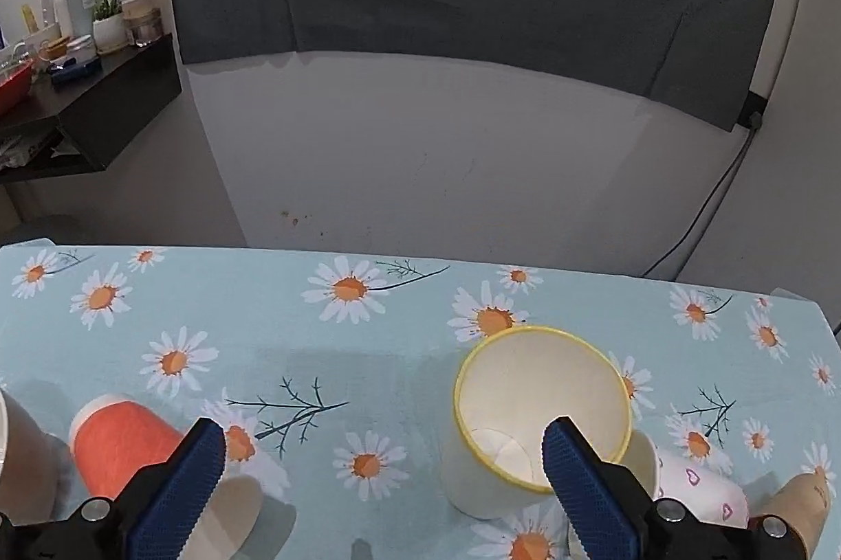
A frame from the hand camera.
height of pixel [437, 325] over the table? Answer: 0 millimetres
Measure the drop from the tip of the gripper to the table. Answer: 102 millimetres
